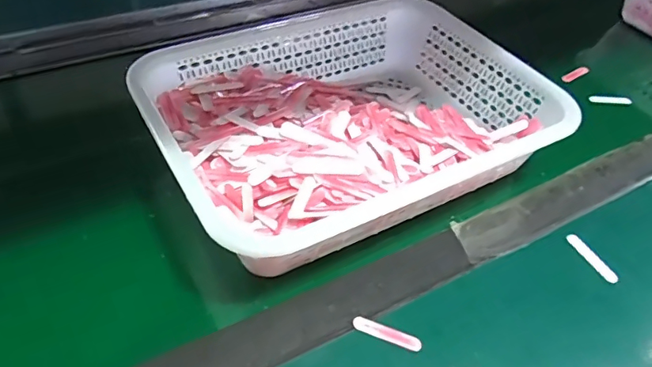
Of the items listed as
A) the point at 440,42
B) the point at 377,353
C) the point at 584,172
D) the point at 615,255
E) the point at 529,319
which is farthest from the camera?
the point at 440,42

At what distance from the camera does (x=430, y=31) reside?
0.587m

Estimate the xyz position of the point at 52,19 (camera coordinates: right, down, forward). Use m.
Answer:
(-0.573, -0.344, 1.021)

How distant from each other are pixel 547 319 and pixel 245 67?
0.363 metres

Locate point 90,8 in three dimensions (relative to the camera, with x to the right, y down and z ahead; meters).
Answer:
(-0.507, -0.377, 1.051)

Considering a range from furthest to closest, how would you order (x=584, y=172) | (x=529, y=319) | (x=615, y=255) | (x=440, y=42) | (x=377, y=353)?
(x=440, y=42)
(x=584, y=172)
(x=615, y=255)
(x=529, y=319)
(x=377, y=353)

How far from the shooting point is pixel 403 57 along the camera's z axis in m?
0.605

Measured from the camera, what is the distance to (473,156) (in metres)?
0.486

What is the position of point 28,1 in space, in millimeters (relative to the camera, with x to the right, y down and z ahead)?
(-601, -367, 984)

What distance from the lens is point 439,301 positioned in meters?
0.395

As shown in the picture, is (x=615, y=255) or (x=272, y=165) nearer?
(x=272, y=165)

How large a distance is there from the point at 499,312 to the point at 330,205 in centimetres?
15.9

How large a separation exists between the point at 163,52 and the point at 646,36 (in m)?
0.695

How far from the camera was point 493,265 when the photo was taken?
0.423 metres

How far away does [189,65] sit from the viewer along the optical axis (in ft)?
1.597

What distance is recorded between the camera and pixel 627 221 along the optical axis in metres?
0.466

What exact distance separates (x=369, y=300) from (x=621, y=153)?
33.5 centimetres

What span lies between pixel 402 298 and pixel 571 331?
0.438 feet

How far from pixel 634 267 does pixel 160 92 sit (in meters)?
0.457

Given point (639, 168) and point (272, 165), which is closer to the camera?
point (272, 165)

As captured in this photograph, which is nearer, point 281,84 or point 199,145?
point 199,145

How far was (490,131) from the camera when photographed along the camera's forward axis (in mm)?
537

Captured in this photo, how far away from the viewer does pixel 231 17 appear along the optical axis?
0.679 meters
